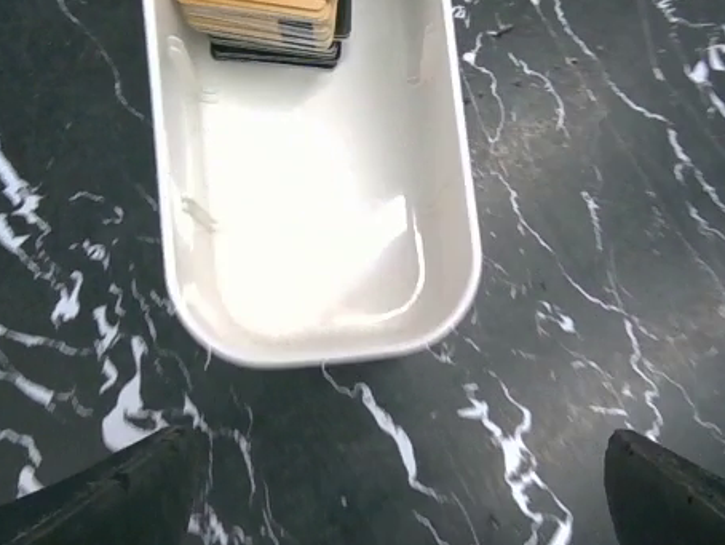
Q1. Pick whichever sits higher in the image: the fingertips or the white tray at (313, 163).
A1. the white tray at (313, 163)

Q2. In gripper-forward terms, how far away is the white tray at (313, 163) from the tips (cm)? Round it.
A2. 18

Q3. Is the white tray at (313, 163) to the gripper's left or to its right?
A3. left

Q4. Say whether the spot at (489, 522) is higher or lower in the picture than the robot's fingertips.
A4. lower

